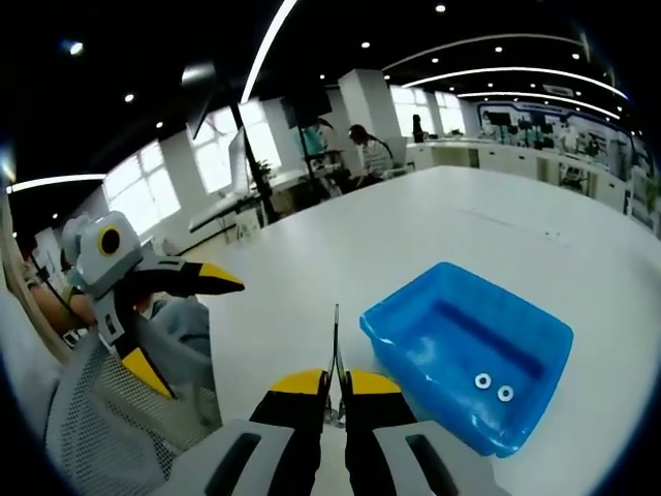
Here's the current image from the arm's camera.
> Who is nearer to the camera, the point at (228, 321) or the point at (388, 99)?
the point at (228, 321)
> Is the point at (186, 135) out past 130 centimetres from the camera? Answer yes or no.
yes
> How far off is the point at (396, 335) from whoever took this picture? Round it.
roughly 21 centimetres
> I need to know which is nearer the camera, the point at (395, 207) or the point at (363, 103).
the point at (395, 207)
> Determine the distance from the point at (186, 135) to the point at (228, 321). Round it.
roughly 453 centimetres
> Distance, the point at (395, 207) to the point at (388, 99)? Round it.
roughly 421 centimetres
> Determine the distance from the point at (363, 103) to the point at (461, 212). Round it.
roughly 395 centimetres
